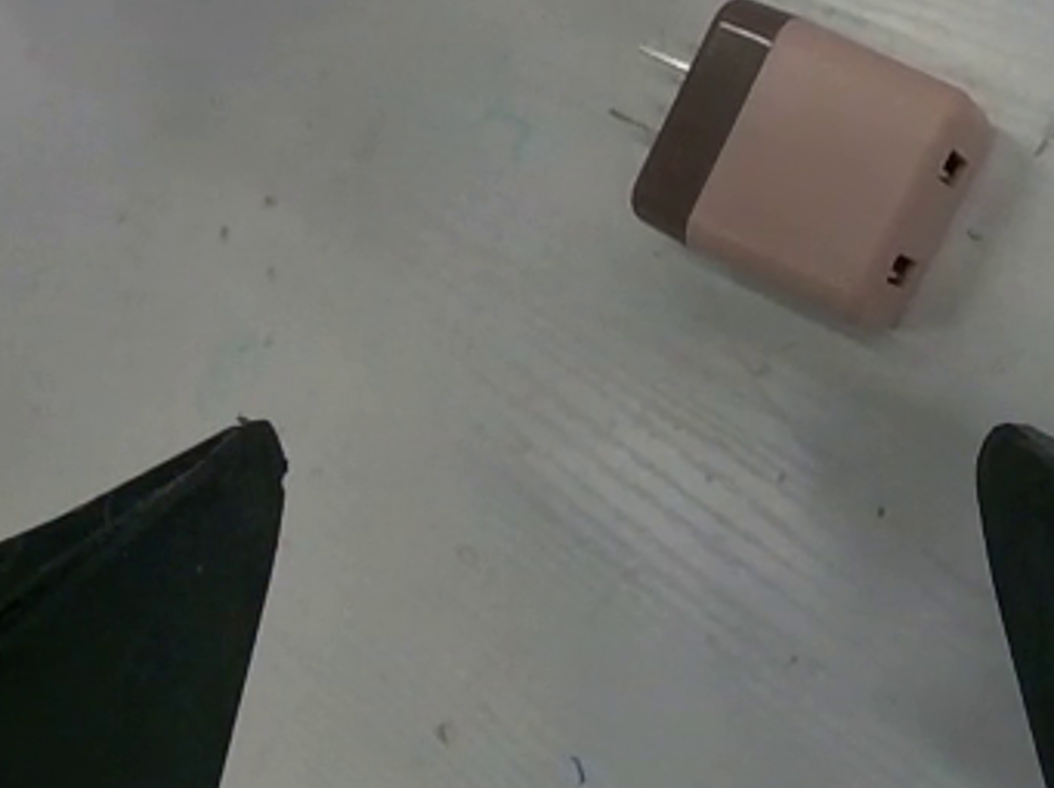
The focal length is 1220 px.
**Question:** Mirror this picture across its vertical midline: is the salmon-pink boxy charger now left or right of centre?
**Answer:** Left.

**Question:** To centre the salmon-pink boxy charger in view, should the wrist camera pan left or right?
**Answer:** Right.

